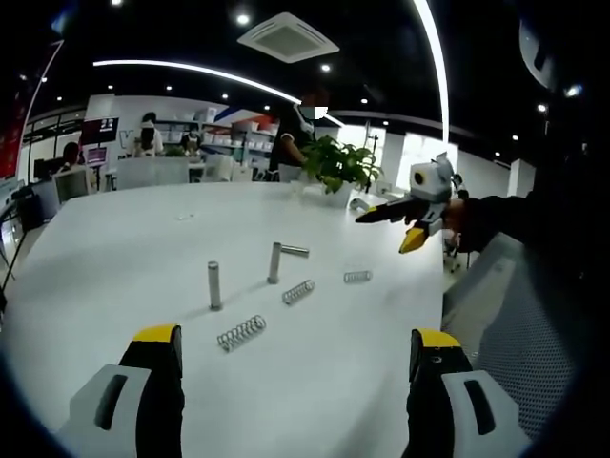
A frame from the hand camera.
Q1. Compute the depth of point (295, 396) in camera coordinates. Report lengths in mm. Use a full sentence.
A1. From the viewpoint of this photo, point (295, 396) is 126 mm away.

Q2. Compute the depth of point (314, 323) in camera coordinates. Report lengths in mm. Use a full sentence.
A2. From the viewpoint of this photo, point (314, 323) is 216 mm away.

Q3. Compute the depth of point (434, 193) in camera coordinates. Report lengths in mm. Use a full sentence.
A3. From the viewpoint of this photo, point (434, 193) is 280 mm away.

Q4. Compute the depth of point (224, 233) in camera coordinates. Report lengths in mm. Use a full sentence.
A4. From the viewpoint of this photo, point (224, 233) is 420 mm away.

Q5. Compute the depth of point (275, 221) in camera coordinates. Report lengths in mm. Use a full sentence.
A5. From the viewpoint of this photo, point (275, 221) is 557 mm away.

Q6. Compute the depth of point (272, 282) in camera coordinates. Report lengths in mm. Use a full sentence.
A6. From the viewpoint of this photo, point (272, 282) is 277 mm away.

